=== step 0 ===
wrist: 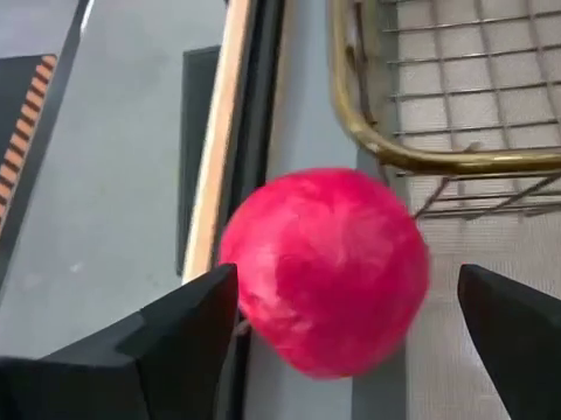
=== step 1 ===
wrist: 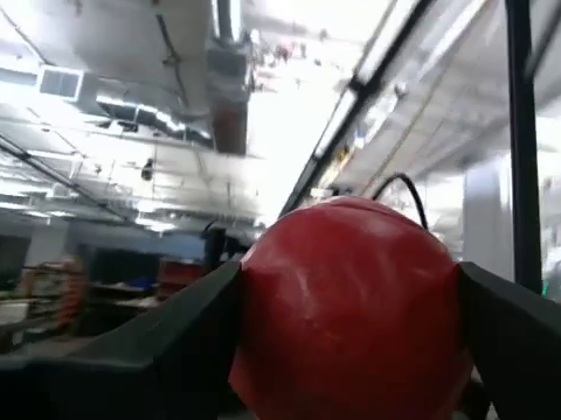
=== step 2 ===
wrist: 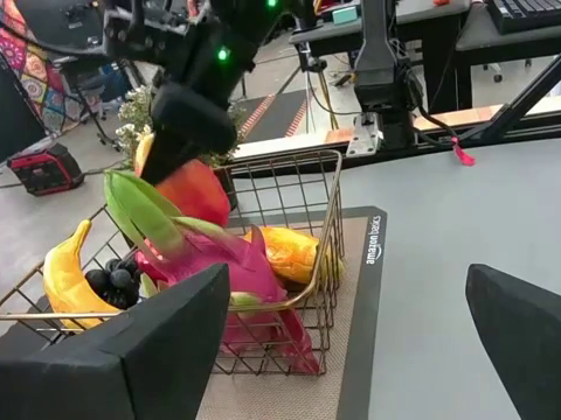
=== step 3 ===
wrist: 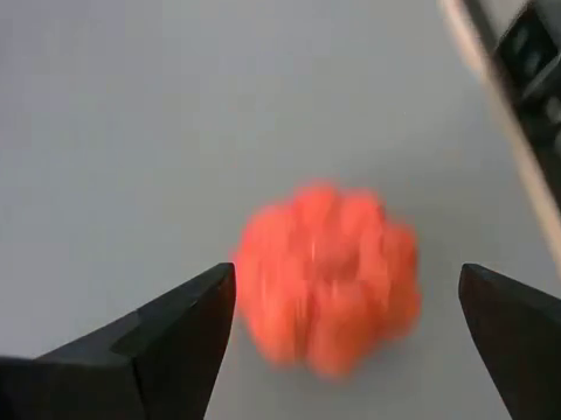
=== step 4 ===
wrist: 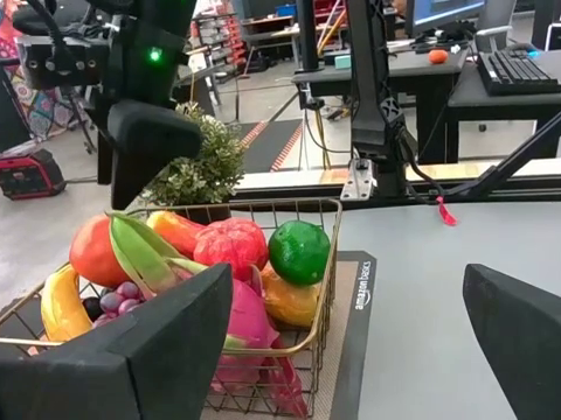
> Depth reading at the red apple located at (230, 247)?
0.37 meters
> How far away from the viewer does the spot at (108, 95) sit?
0.31 meters
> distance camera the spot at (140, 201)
0.56 meters
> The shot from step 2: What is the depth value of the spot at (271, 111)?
3.53 meters
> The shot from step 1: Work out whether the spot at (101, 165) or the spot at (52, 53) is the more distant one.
the spot at (101, 165)
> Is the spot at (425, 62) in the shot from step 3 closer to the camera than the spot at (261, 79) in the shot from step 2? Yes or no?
yes
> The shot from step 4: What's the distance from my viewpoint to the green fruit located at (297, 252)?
0.39 meters
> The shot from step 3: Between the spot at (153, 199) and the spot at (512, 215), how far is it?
0.20 meters
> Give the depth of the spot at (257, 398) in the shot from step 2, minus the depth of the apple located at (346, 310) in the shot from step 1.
0.24 meters
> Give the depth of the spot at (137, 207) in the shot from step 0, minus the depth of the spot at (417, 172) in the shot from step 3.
1.02 meters
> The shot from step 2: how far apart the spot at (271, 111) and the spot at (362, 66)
3.09 meters
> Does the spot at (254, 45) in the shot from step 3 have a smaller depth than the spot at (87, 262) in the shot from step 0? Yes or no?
yes
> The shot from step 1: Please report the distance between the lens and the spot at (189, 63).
3.40 meters
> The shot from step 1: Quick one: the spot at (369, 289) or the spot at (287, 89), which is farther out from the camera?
the spot at (287, 89)
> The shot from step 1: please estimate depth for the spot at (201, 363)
0.08 meters
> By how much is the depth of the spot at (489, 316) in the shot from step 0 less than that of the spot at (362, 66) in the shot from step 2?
0.44 meters
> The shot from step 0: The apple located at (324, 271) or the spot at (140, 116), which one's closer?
the apple located at (324, 271)
